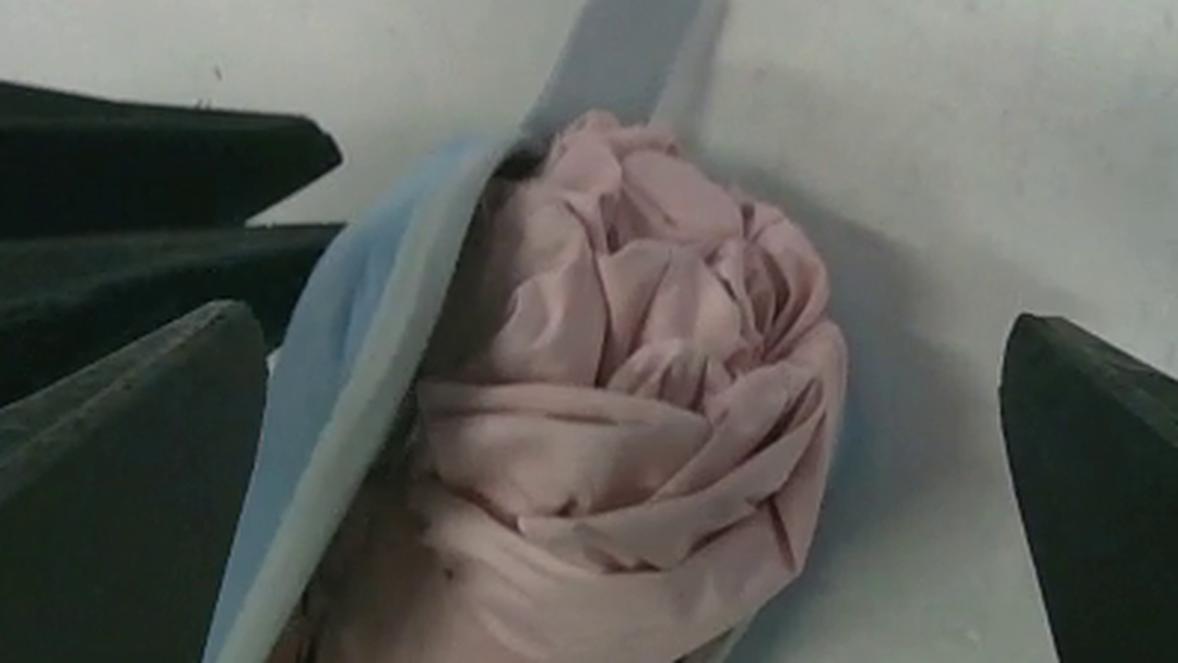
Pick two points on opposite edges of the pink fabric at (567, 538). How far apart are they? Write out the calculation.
True span: about 5.6 cm
Edge pixels: (408, 467), (743, 617)
Span in pixels = sqrt((743 - 408)^2 + (617 - 467)^2) = 367 px
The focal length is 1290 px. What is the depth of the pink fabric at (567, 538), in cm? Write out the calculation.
Distance from the camera = focal length * true span / span in pixels = 1290 * 5.6 / 367 = 19.7 cm
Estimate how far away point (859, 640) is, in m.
0.23
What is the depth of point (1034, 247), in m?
0.20
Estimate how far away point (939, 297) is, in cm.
21.6
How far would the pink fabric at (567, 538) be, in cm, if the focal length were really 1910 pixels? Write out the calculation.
Distance from the camera = focal length * true span / span in pixels = 1910 * 5.6 / 367 = 29.1 cm
